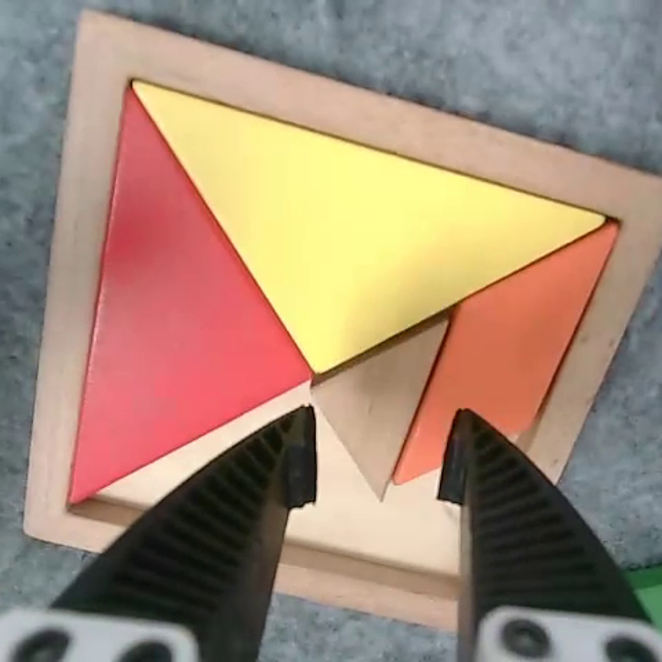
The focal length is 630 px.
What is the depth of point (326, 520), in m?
0.159
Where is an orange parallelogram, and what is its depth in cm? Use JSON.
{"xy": [504, 360], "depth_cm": 13.9}
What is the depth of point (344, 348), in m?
0.139
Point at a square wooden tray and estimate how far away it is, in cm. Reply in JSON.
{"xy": [368, 117], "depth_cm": 12.3}
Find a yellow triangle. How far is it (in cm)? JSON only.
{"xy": [355, 243], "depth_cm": 13.1}
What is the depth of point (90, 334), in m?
0.139
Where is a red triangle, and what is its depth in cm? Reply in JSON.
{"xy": [174, 317], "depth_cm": 13.7}
